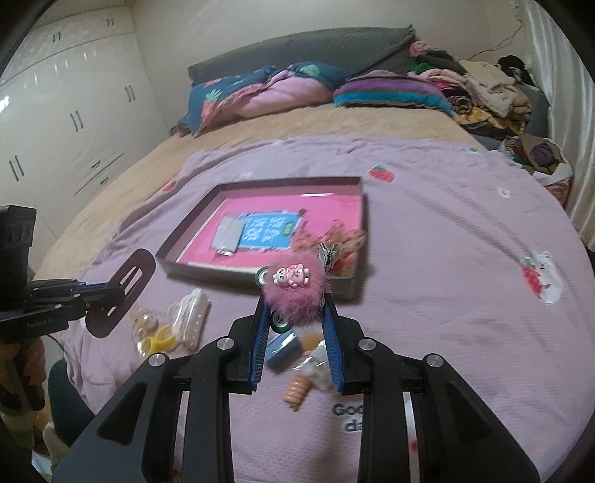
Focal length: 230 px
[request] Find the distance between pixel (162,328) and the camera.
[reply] Roughly 25.6 cm.
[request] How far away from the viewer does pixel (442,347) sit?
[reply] Depth: 17.5 cm.
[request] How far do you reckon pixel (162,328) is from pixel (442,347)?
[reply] 33.7 cm
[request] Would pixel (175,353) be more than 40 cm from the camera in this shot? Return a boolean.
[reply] False
